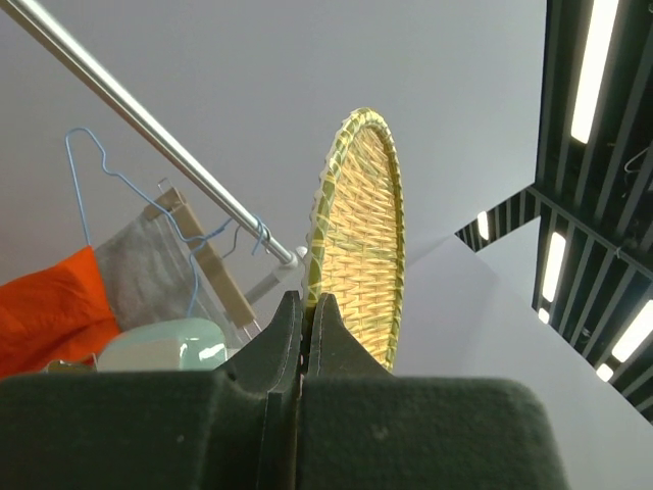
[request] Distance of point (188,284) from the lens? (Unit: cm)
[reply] Roughly 52.4 cm
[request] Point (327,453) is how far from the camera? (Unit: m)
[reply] Roughly 0.030 m
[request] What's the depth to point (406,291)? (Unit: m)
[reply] Roughly 1.140 m
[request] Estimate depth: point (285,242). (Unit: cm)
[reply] Roughly 88.4 cm
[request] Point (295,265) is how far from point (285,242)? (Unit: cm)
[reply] Roughly 27.7 cm
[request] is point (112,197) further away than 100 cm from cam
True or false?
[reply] False
